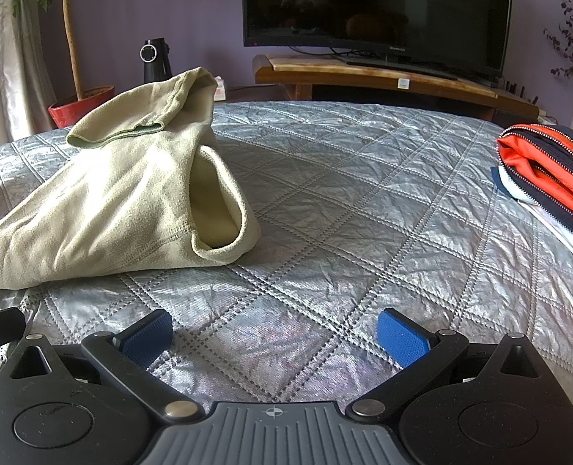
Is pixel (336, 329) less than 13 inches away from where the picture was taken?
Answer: yes
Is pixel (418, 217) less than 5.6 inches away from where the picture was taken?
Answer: no
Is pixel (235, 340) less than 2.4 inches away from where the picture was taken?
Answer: no
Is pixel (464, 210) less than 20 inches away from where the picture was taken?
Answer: yes
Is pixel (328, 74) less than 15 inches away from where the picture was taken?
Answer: no
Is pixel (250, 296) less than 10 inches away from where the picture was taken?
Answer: yes
